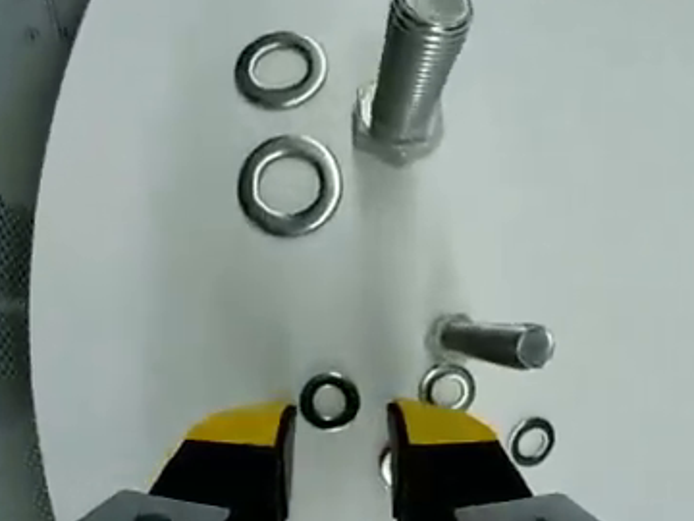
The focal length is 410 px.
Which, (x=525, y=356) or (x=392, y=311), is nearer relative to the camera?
(x=525, y=356)

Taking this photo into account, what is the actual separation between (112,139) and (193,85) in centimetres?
4.1

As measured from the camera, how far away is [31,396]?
13.5 centimetres

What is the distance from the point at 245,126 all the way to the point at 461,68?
0.298ft

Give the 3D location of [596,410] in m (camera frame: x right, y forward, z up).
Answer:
(0.100, 0.134, -0.061)

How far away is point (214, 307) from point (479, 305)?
0.298 ft

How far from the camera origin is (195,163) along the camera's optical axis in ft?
0.464

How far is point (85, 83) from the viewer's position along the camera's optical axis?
14.6cm

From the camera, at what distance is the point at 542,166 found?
0.146 metres

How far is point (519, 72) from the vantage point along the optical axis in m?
0.152

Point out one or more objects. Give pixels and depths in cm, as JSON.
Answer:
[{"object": "smaller bolt", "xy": [494, 340], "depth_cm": 8.6}, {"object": "white bench", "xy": [642, 68], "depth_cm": 15.8}, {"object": "large threaded stud", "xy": [415, 66], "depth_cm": 9.3}, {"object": "small dark washer", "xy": [330, 400], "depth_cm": 13.2}]

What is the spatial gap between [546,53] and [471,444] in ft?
0.543

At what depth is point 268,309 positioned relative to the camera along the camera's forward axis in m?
0.135

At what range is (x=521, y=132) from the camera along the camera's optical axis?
0.148 meters

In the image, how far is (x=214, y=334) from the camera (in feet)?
0.437

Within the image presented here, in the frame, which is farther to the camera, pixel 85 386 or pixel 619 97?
pixel 619 97

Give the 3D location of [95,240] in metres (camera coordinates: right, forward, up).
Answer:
(-0.096, 0.136, 0.006)
